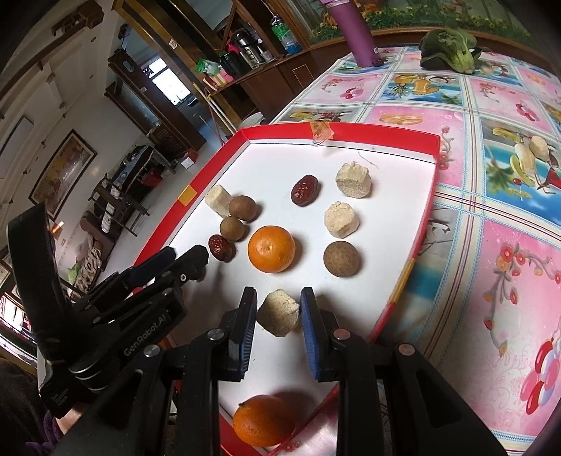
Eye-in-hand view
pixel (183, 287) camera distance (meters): 0.201
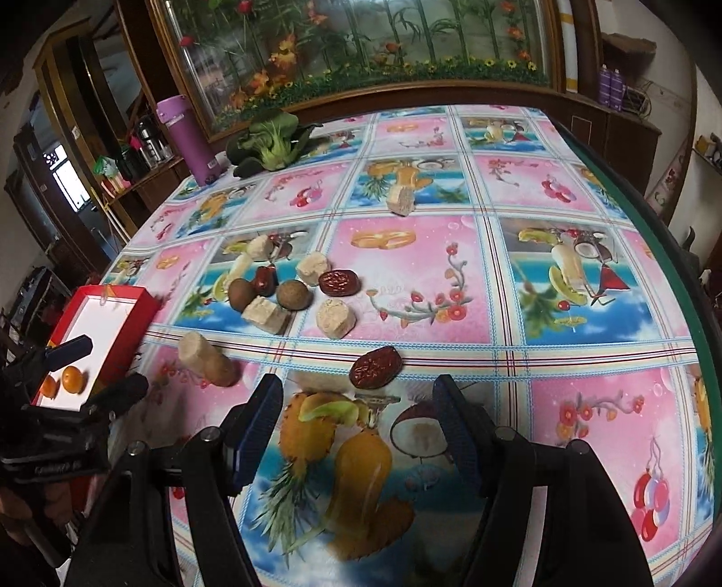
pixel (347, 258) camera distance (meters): 0.218
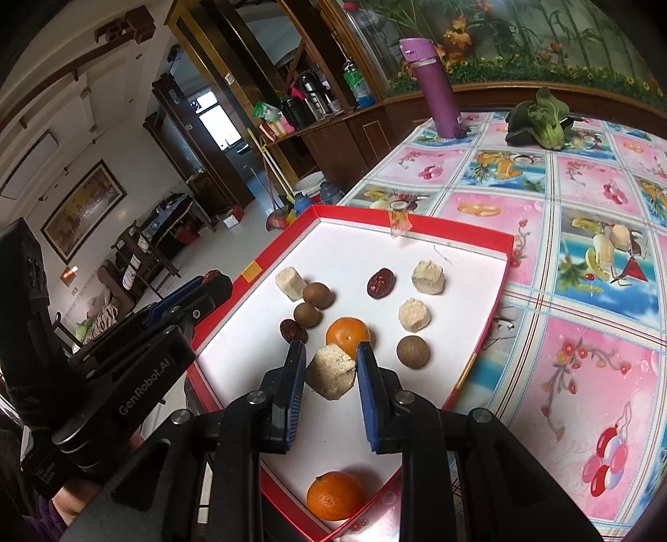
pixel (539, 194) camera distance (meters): 0.213
